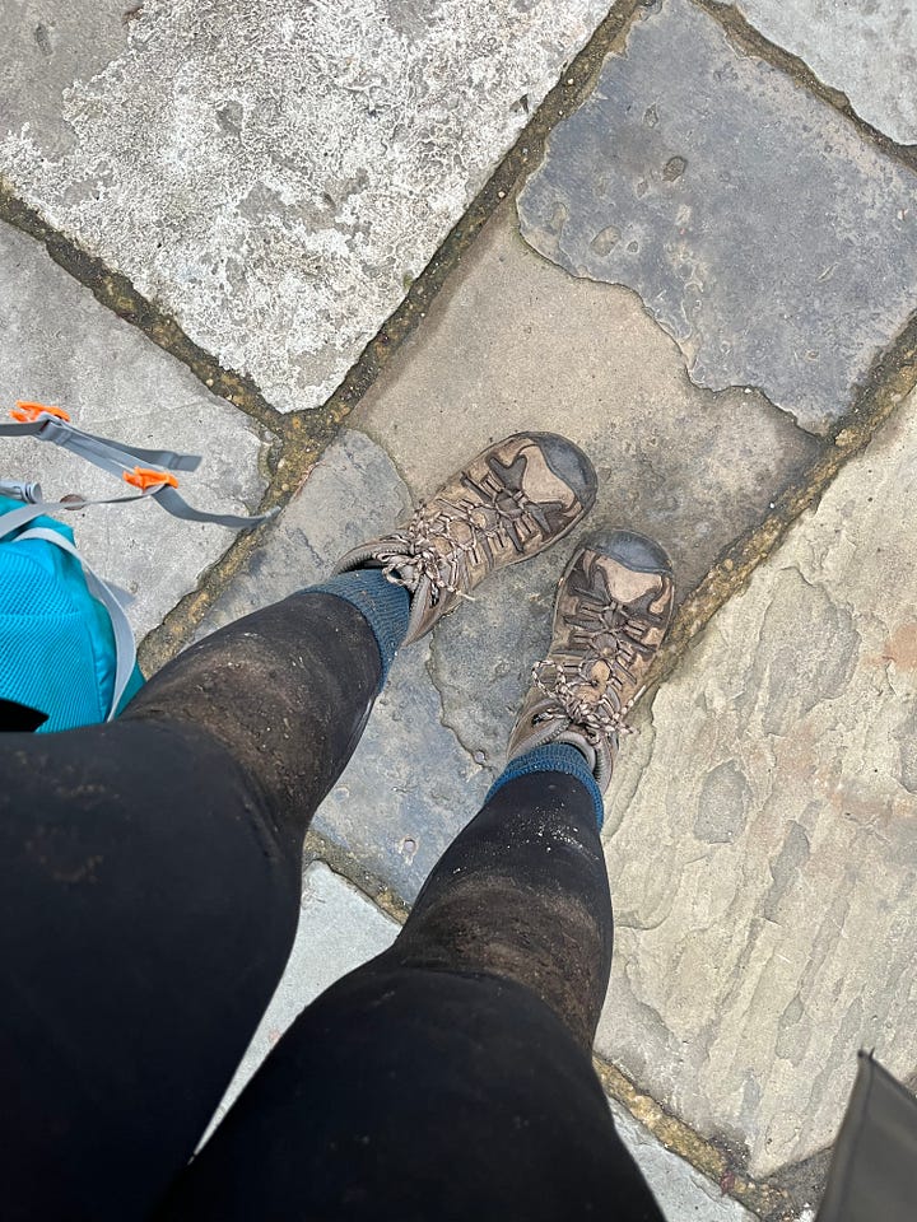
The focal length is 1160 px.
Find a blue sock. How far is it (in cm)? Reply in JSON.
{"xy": [553, 764], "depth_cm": 99.3}
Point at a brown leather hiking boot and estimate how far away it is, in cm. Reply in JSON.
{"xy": [483, 522], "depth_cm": 106.2}
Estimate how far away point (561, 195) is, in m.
1.07
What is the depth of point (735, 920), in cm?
107.3
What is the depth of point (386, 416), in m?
1.10
